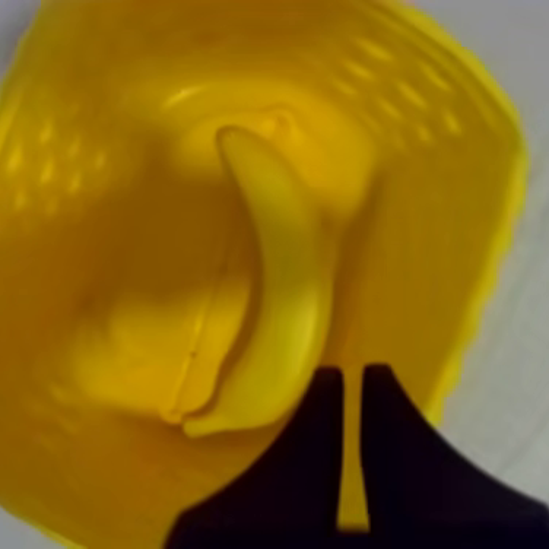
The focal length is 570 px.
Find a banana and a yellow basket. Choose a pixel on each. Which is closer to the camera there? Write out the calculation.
Banana: pixel (278, 278), depth ≈ 28.7 cm
Yellow basket: pixel (473, 159), depth ≈ 21.3 cm
Compare the depths: 21.3 < 28.7
Closer: yellow basket
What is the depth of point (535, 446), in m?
0.32
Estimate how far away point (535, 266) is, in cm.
32.0
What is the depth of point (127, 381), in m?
0.28
